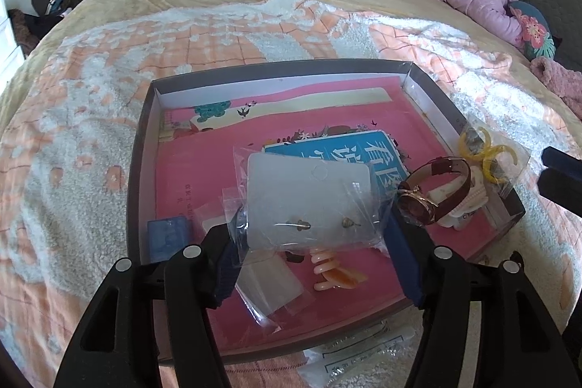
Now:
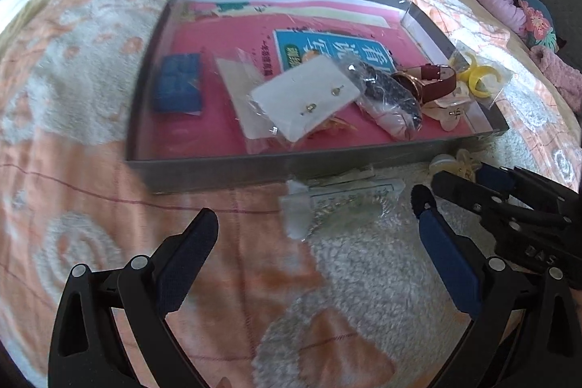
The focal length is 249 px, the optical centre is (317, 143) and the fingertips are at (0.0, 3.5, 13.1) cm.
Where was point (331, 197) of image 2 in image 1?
[344, 363]
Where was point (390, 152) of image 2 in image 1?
[401, 304]
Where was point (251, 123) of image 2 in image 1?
[258, 304]
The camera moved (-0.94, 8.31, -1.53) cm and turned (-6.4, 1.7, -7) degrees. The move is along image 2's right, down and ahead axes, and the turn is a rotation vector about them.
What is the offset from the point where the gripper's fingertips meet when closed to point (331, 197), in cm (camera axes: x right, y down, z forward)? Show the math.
Same point in image 1: (344, 363)
Lens distortion: too large to triangulate
Depth ≈ 12.6 cm
Right of the camera = (x - centre x) * depth / focal length = (331 - 317) * 12.6 / 249 = 0.7 cm
Down from the camera = (y - centre y) * depth / focal length = (197 - 143) * 12.6 / 249 = 2.7 cm
Offset = (right, down, depth) - fingertips = (0.7, 2.7, 12.6) - (0.0, 3.5, 13.1) = (0.7, -0.8, -0.5) cm
Between the fingers? yes
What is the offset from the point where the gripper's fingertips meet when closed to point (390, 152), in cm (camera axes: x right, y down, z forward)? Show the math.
Same point in image 1: (401, 304)
Lens distortion: too large to triangulate
Depth ≈ 14.5 cm
Right of the camera ≈ 4.4 cm
Down from the camera ≈ 0.5 cm
Offset = (right, down, depth) - fingertips = (4.4, 0.5, 14.5) - (0.0, 3.5, 13.1) = (4.4, -3.0, 1.4) cm
Between the fingers? no
